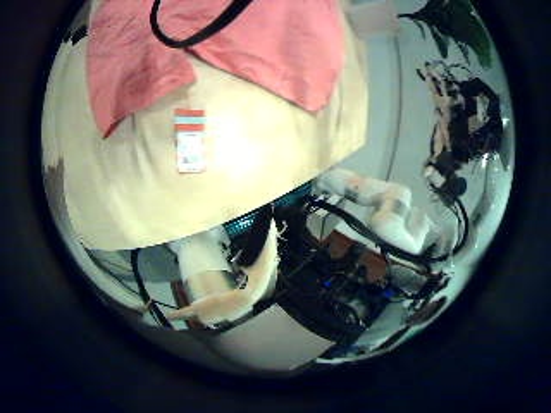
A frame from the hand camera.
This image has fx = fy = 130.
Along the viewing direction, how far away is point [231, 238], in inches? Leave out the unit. 11.3
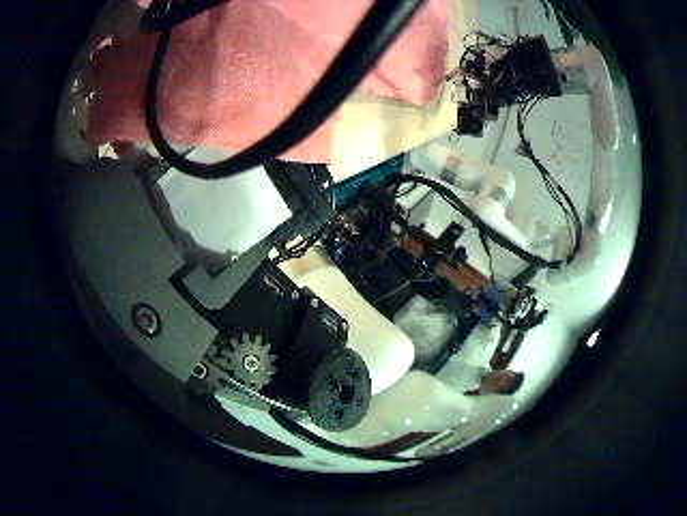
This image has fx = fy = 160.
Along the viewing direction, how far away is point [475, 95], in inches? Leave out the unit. 9.5
